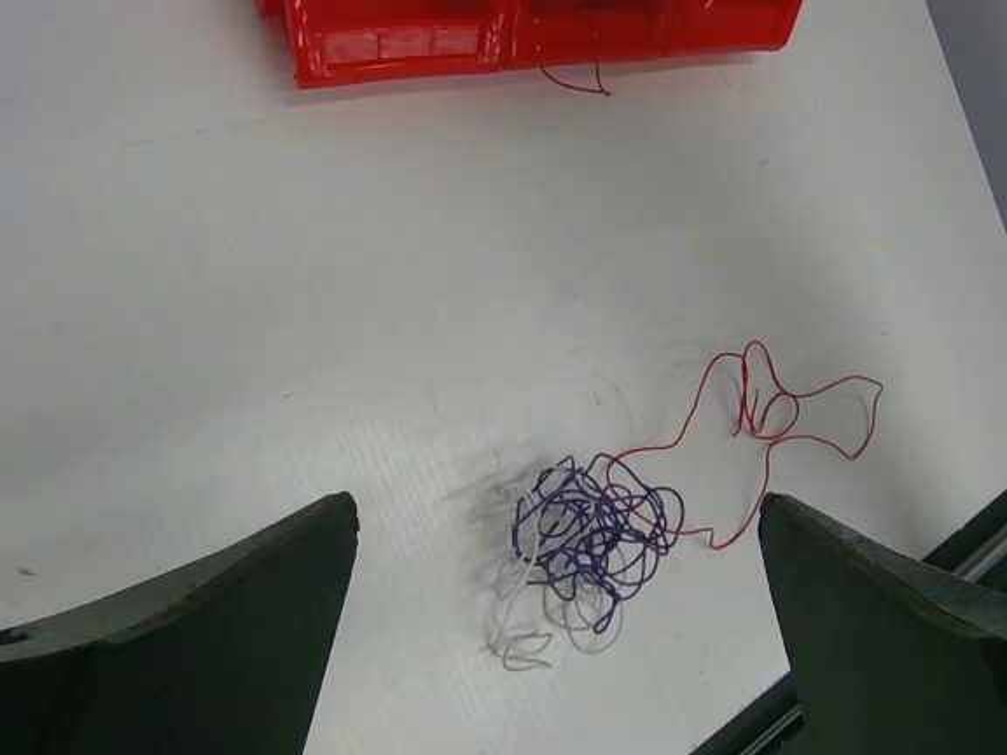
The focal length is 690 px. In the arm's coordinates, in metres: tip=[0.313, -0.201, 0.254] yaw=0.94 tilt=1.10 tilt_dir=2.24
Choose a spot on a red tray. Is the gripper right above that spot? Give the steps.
Red tray: pixel (347, 42)
Where the gripper would land: (347, 523)
Error right in the picture ≈ -0.022 m
Error up in the picture ≈ 0.240 m
Picture right, in the arm's axes = (cos(yaw), sin(yaw)) = (cos(0.94), sin(0.94)) = (0.590, 0.808)
Picture up, in the arm's axes = (-sin(yaw), cos(yaw)) = (-0.808, 0.590)
Move = error right × picture right + error up × picture up = -0.022 × (0.590, 0.808) + 0.240 × (-0.808, 0.590) = (-0.207, 0.124) m
Target = tip + move = (0.313, -0.201) + (-0.207, 0.124) = (0.106, -0.077) m
Distance to move = √((-0.207)² + 0.124²) = 0.241 m
Lined up (within 0.02 m)? 0.241 ≥ 0.02, so no
